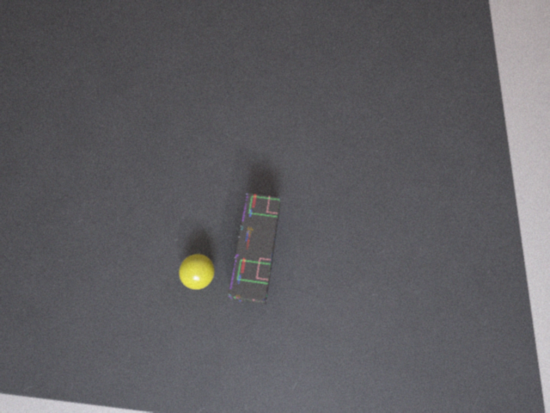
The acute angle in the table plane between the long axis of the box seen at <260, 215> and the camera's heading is 9 deg.
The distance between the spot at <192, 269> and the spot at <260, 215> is 0.104 m.
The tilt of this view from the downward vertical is 20 deg.
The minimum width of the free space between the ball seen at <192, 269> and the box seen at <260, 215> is 0.026 m.
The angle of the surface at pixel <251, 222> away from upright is 90 deg.
